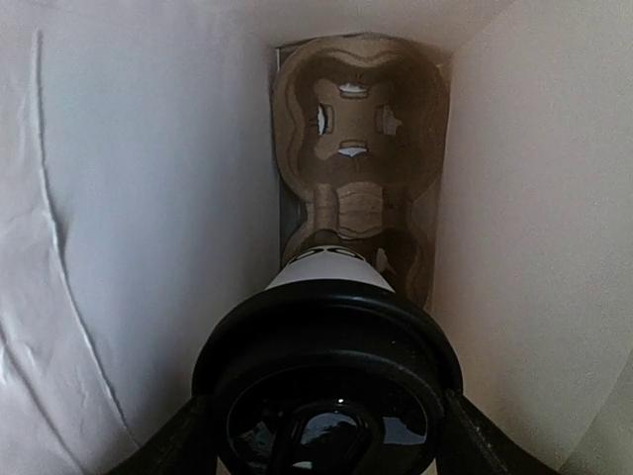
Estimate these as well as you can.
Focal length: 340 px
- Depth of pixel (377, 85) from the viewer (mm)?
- 181 mm
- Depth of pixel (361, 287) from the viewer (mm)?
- 89 mm
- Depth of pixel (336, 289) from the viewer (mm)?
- 88 mm
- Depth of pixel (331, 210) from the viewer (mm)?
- 193 mm
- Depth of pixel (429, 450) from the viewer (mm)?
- 80 mm
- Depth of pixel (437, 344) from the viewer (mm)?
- 87 mm
